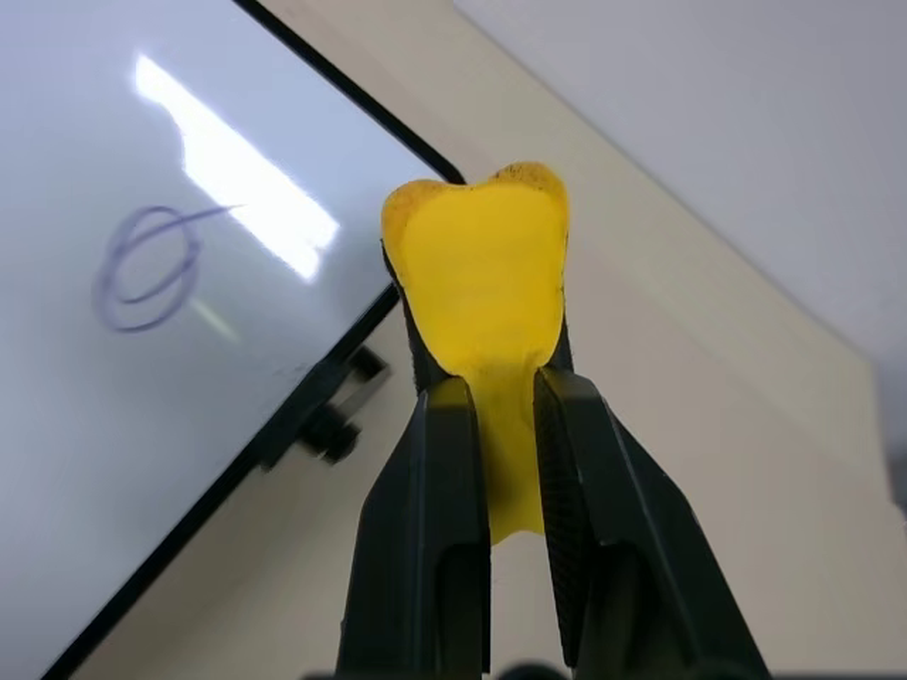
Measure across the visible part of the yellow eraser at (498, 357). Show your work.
Physical size ≈ 7.0 cm
Edges: (469, 186), (528, 530)
Size in pixels = √((528 − 469)² + (530 − 186)²) = 349 px
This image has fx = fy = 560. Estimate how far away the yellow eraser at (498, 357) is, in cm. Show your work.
Distance from the camera = focal length × physical size / size in pixels = 560 × 7.0 / 349 = 11.2 cm
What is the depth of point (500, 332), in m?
0.105
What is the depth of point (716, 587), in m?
0.059
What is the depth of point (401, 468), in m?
0.071
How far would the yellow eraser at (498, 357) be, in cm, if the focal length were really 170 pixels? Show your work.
Distance from the camera = focal length × physical size / size in pixels = 170 × 7.0 / 349 = 3.4 cm
